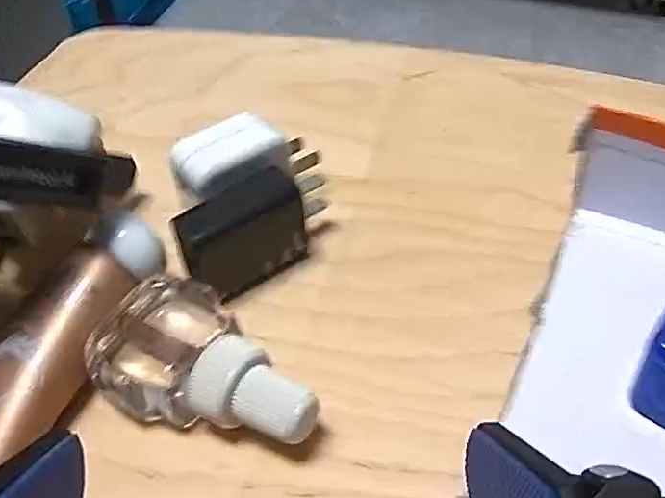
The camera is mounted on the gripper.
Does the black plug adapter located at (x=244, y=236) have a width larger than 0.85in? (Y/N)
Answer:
Y.
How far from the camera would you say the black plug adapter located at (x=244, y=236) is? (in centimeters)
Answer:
25.1cm.
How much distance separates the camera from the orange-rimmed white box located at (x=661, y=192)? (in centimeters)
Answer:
24.5cm.
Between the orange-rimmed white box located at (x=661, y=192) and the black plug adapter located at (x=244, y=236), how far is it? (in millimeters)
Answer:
160mm.
